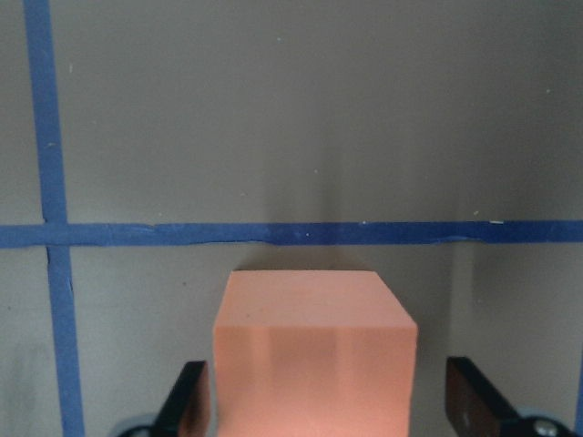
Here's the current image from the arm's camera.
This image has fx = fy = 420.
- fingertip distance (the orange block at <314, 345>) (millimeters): 40
